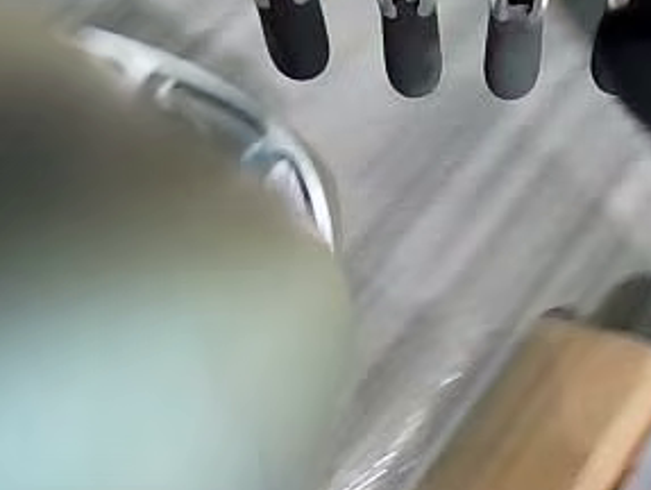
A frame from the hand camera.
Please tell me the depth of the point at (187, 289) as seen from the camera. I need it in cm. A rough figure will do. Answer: About 10cm.
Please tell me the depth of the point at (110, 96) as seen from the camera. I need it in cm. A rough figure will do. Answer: About 11cm.
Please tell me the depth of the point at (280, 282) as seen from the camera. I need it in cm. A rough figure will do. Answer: About 12cm.
